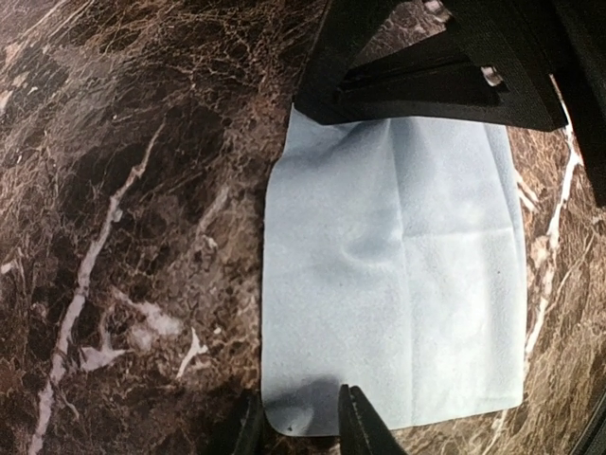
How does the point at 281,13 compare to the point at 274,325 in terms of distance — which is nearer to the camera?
the point at 274,325

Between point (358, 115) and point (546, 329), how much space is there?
0.385ft

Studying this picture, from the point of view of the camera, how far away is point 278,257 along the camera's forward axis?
4.04 inches

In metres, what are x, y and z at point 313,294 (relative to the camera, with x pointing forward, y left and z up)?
(0.101, -0.006, -0.021)

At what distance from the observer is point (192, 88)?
11.1 centimetres

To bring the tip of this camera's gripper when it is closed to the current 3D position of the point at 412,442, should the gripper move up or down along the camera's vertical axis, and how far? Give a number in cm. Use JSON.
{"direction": "down", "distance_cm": 2.3}

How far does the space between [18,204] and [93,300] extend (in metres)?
0.055

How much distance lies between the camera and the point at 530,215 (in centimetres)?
11.2

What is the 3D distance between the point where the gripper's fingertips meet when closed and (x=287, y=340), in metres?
0.020

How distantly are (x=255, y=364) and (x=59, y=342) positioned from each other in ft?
0.243

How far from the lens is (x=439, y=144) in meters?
0.112

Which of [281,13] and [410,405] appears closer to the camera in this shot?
[410,405]

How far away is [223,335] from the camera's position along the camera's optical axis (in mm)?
98

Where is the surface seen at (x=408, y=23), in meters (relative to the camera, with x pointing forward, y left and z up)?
(0.123, -0.053, 0.095)

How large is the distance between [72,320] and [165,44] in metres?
0.115

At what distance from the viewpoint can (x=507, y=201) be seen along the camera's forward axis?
11.1 centimetres

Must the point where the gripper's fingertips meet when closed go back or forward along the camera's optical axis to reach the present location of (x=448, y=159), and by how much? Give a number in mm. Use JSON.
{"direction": "forward", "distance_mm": 19}

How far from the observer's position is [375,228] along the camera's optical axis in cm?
10.5

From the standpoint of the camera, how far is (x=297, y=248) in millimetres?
103

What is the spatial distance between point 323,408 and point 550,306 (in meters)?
0.104

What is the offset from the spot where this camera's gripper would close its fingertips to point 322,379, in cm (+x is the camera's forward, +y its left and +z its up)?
(0.4, -0.6, 0.6)

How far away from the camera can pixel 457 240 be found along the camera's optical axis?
10.7 cm

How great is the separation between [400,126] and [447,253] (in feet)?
0.161

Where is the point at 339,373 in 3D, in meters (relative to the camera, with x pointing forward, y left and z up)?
(0.097, -0.014, -0.046)
